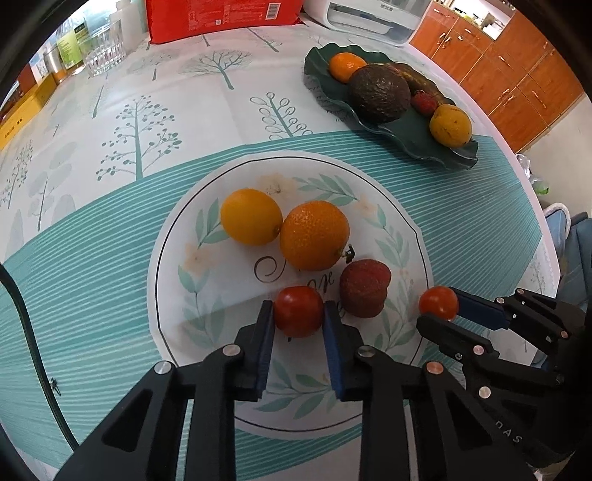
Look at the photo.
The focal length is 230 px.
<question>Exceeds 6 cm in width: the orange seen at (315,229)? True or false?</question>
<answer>False.</answer>
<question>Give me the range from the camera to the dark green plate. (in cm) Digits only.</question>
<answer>20.1</answer>
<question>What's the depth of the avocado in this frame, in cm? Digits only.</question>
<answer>14.9</answer>
